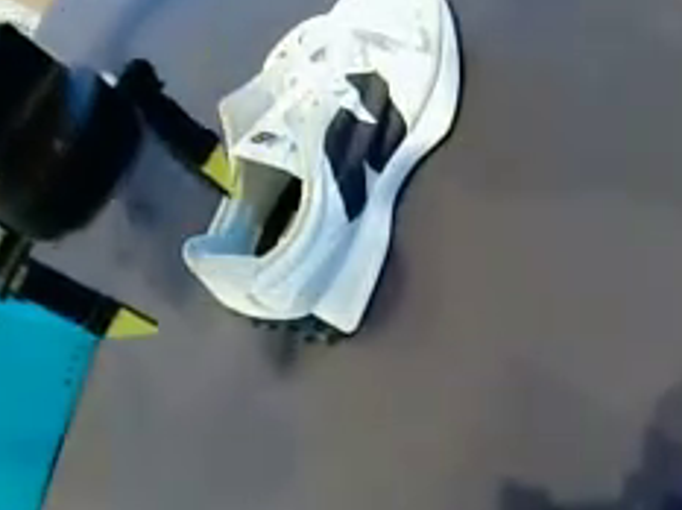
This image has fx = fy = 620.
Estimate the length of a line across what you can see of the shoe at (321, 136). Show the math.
Physical size ≈ 13.1 cm
Edge pixels: (231, 94), (409, 177)
Size in the image = sqrt((409 - 231)^2 + (177 - 94)^2) = 196 px
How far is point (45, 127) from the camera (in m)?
0.21
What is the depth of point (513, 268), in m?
0.36
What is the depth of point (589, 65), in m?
0.35
